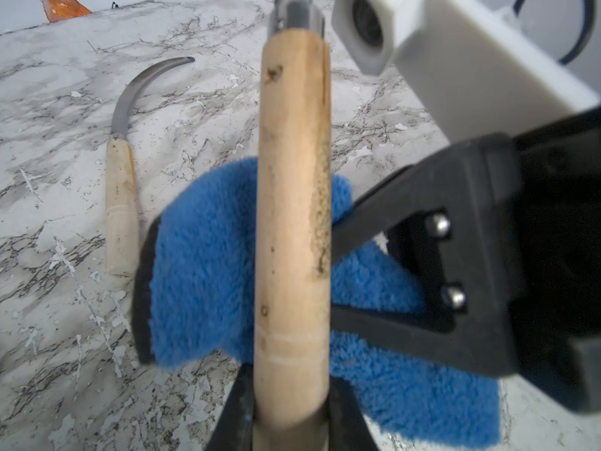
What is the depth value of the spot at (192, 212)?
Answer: approx. 86 millimetres
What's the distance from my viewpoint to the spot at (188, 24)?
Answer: approx. 365 millimetres
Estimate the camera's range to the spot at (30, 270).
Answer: approx. 183 millimetres
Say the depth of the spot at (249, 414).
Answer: approx. 66 millimetres
